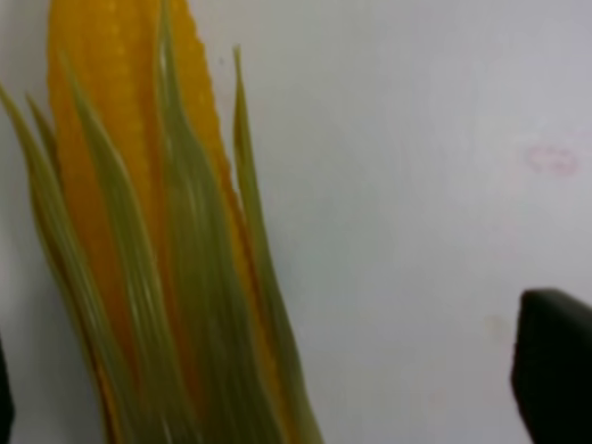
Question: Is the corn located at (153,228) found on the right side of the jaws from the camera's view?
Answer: no

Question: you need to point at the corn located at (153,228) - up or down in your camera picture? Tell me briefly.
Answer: The gripper should go up.

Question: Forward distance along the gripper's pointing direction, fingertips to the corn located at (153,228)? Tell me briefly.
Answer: Around 20 mm to go.

